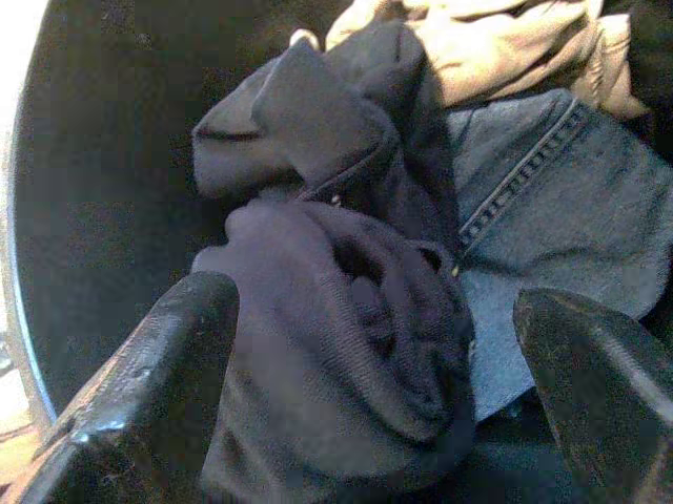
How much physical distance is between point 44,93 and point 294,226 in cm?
12.3

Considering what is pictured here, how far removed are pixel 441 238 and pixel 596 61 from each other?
12.3 cm

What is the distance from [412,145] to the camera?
0.23 m

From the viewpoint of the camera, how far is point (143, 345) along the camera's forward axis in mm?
67

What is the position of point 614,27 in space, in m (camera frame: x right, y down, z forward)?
(0.139, -0.113, 0.217)

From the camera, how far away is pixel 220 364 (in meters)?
0.09

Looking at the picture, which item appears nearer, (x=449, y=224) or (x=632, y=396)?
(x=632, y=396)

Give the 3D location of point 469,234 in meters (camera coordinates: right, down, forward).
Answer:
(0.078, -0.010, 0.259)

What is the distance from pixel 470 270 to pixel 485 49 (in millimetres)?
124

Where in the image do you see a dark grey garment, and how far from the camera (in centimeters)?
(347, 347), 13.0 centimeters

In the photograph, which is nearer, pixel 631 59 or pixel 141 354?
pixel 141 354

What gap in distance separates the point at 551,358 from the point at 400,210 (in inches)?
5.56

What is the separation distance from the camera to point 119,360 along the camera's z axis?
65 millimetres

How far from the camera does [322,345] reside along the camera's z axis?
13.1 centimetres

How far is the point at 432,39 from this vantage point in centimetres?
23.4

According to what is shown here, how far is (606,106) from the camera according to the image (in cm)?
23.3

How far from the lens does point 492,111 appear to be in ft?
0.78

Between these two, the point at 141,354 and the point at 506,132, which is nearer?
the point at 141,354
